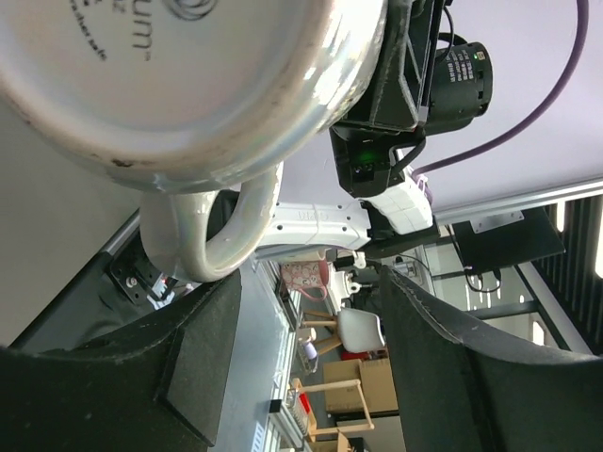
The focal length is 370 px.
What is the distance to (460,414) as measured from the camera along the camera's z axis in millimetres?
67

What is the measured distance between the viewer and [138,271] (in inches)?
18.93

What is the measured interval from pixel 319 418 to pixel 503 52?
3838 mm

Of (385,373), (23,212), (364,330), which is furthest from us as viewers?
(385,373)

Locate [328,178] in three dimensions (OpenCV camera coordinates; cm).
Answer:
(4.8, -10.5, 80.1)

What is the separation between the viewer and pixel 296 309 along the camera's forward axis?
110.1 cm

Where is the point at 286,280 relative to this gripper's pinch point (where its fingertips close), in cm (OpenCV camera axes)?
(-5.6, 13.3, 90.1)

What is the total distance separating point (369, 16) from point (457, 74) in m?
0.24

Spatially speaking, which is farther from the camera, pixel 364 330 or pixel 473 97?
pixel 364 330

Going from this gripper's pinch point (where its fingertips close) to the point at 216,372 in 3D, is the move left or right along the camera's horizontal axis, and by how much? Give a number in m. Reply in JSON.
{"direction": "left", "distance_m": 0.029}

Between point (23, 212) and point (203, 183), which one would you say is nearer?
point (203, 183)

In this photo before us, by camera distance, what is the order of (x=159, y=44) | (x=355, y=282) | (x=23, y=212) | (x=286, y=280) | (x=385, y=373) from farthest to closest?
(x=385, y=373), (x=355, y=282), (x=286, y=280), (x=23, y=212), (x=159, y=44)

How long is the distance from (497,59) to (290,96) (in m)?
0.72

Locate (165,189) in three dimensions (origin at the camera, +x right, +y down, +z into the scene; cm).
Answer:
(-2.8, -0.7, 7.4)

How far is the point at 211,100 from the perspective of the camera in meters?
0.06

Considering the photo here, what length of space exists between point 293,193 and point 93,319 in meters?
0.51

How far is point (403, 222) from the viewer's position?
50.4cm

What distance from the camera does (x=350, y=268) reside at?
154.9cm

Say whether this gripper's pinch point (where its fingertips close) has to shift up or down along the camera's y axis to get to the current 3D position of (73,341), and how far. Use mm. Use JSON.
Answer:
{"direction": "down", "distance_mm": 99}

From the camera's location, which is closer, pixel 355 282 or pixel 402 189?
pixel 402 189

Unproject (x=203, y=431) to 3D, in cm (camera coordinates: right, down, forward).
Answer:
(-2.8, 5.6, 10.0)

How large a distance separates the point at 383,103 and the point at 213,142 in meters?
0.12

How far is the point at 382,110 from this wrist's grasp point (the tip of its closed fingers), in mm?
86

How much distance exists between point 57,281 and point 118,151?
15.21 inches

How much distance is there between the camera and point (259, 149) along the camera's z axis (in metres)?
0.07

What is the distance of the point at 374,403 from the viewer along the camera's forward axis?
3.87m

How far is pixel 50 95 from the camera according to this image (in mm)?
69
